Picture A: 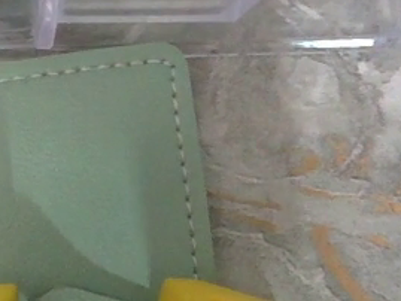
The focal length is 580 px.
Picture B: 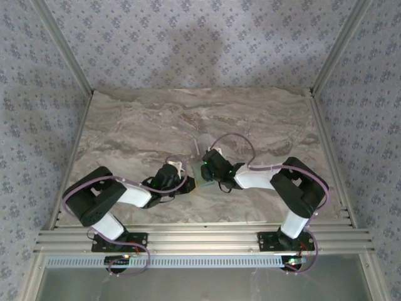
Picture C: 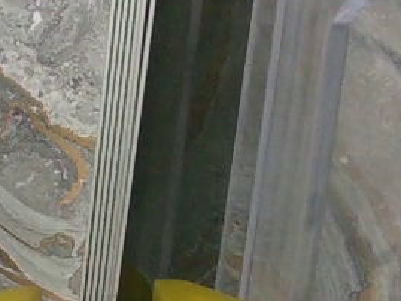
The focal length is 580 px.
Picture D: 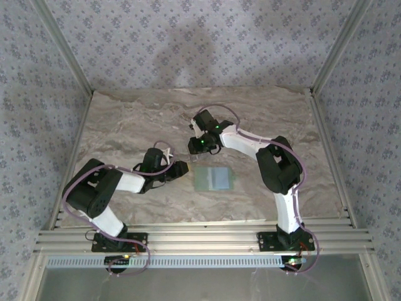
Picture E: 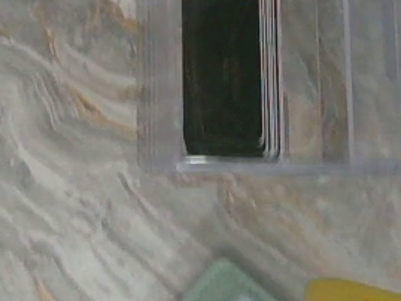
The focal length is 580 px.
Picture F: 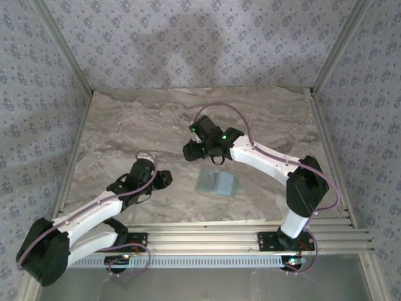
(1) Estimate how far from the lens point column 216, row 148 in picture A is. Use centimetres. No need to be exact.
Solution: 11
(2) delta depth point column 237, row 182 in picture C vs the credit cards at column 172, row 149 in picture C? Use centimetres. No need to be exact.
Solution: 5
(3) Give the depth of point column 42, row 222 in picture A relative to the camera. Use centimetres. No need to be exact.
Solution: 10
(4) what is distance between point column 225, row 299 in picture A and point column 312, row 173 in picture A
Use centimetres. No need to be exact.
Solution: 3
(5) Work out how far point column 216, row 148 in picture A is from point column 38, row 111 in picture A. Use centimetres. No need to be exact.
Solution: 3
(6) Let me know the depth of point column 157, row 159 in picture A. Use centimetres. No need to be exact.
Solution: 10
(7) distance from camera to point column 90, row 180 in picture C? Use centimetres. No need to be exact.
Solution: 15
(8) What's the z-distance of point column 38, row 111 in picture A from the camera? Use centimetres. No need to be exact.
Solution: 10
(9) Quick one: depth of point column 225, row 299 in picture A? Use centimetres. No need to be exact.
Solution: 9
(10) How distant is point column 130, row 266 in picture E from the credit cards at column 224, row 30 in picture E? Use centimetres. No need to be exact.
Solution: 10
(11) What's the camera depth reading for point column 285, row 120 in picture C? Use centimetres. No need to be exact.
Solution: 14
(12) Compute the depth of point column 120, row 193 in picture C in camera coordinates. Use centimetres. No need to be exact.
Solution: 8
